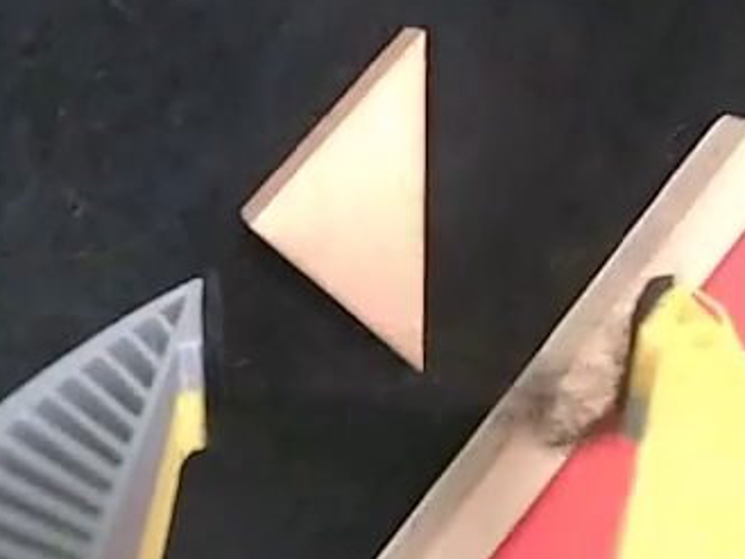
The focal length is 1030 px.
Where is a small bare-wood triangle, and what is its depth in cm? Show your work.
Pixel: (354, 204)
Opposite edges: (250, 197), (426, 199)
Size in the image = sqrt((426 - 250)^2 + (199 - 197)^2) = 176 px
Actual size ≈ 2.6 cm
Distance = focal length * actual size / size in the image = 1030 * 2.6 / 176 = 15.2 cm
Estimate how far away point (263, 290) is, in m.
0.147
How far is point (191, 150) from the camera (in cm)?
14.0
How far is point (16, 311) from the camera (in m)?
0.139
